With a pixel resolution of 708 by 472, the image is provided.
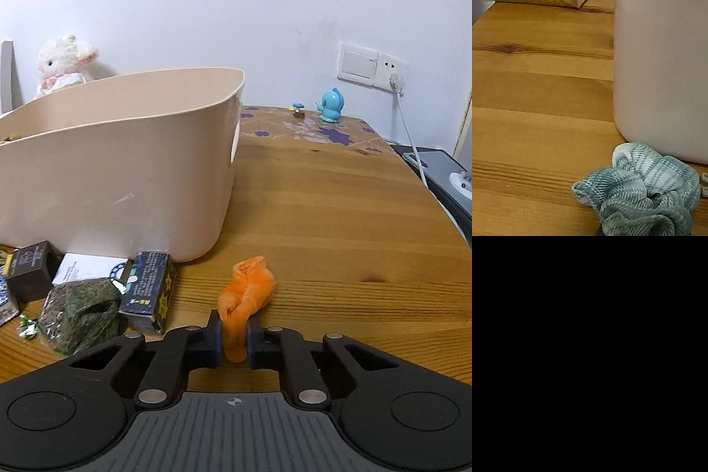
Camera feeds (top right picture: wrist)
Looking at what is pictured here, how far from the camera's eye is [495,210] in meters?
0.182

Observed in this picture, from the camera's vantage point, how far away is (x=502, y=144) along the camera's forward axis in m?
0.219

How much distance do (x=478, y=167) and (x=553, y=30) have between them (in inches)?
7.13

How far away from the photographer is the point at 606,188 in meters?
0.156

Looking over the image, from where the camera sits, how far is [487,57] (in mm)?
297

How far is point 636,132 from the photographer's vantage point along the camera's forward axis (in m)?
0.195

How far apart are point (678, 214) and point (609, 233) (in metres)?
0.031

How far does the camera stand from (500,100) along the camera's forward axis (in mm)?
252

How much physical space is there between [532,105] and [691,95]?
129 millimetres

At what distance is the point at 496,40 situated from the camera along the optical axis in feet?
1.051

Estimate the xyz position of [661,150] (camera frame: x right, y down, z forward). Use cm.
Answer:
(4.4, 2.0, 19.7)

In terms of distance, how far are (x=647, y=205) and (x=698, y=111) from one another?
58mm

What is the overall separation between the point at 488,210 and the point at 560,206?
0.043 m

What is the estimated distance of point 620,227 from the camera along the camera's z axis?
0.131 metres

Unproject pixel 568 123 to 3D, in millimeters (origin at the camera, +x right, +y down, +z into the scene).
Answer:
(-15, 4, 233)

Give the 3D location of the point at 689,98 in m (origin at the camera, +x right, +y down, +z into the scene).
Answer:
(0.050, -0.010, 0.161)

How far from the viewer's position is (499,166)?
8.10 inches
